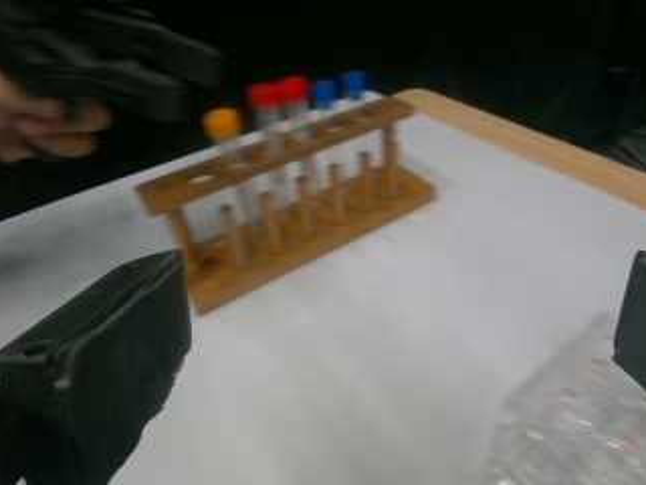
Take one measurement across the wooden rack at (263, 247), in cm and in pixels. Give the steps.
Physical span ~ 20.3 cm
Opposite edges: (180, 245), (394, 140)
Apparent span = sqrt((394 - 180)**2 + (245 - 140)**2) = 238 px
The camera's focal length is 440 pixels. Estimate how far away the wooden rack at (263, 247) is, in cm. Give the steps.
Depth = focal length * physical span / apparent span = 440 * 20.3 / 238 = 37.5 cm
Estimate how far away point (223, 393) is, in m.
0.280
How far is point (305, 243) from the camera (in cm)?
36.6
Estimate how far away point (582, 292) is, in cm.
32.5
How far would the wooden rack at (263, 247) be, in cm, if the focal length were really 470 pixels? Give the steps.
Depth = focal length * physical span / apparent span = 470 * 20.3 / 238 = 40.1 cm
